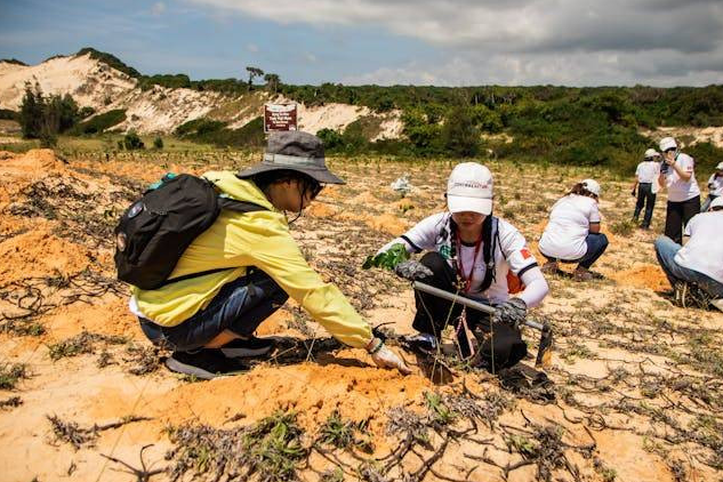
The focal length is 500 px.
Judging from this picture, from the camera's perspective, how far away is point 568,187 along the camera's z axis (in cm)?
1478

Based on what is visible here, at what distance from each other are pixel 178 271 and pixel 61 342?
1234 mm

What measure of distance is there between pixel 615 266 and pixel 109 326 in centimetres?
597

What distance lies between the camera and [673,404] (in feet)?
8.99

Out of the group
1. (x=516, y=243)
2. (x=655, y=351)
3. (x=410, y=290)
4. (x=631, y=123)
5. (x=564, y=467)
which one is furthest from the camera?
(x=631, y=123)

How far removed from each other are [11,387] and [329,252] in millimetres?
3591

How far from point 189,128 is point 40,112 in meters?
10.2

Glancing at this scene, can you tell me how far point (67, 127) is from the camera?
39.9 meters

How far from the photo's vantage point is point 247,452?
6.23ft

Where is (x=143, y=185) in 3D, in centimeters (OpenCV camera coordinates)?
(-386, -98, 884)

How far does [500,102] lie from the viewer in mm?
35281

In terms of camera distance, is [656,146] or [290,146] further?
[656,146]

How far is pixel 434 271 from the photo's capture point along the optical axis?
2.81m

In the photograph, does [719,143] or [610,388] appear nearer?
[610,388]

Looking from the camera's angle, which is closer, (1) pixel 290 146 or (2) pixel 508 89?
(1) pixel 290 146

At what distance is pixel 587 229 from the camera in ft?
18.2

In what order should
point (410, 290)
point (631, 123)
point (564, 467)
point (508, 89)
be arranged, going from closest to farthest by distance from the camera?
point (564, 467) → point (410, 290) → point (631, 123) → point (508, 89)

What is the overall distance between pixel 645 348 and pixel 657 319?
872 millimetres

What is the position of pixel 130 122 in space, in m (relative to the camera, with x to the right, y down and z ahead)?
(-19.85, -10.17, 42.93)

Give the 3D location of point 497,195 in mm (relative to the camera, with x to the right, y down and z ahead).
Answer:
(3337, -1108, 12268)

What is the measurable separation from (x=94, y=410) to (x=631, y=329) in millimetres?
3882

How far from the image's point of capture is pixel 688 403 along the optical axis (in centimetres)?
282

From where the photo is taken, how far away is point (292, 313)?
3779 mm
